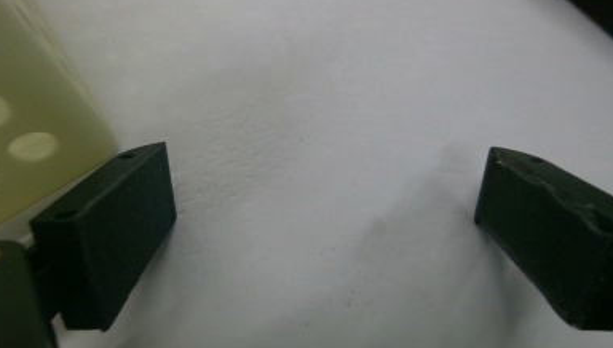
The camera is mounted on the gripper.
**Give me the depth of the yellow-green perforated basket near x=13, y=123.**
0.074m

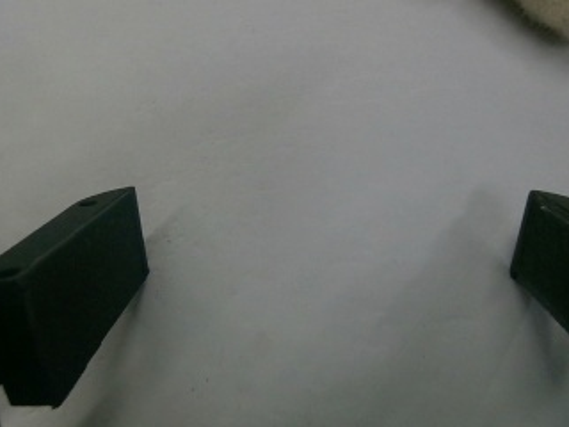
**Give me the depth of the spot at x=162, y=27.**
0.136m

